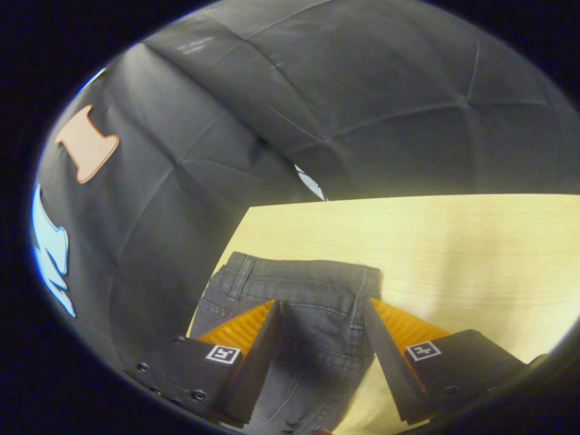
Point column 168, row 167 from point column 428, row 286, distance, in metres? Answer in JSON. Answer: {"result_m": 0.603}
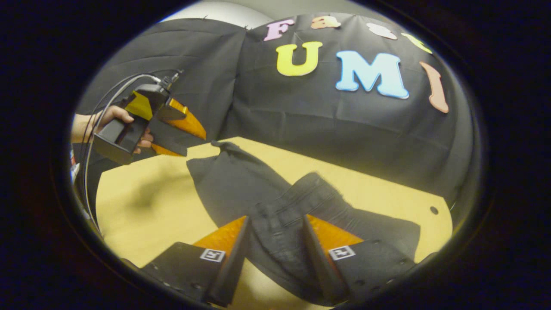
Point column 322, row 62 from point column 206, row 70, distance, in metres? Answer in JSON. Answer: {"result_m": 0.816}
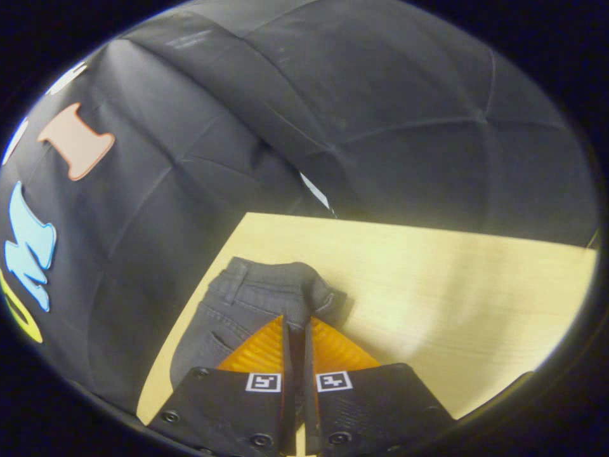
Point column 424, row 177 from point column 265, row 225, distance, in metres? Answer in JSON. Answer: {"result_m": 0.361}
